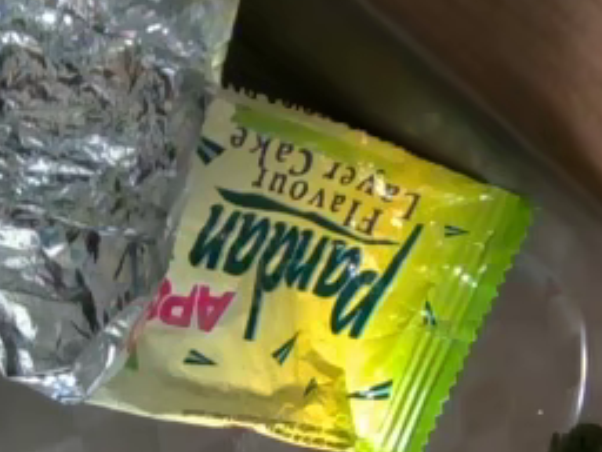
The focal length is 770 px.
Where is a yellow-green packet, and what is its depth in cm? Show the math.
Pixel: (344, 246)
Edges: (263, 432), (378, 141)
Apparent span = √((378 - 263)² + (432 - 141)²) = 313 px
Real span ≈ 5.0 cm
Distance = focal length × real span / apparent span = 770 × 5.0 / 313 = 12.3 cm
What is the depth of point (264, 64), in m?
0.125
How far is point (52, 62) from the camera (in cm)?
8.2
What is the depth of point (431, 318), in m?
0.131
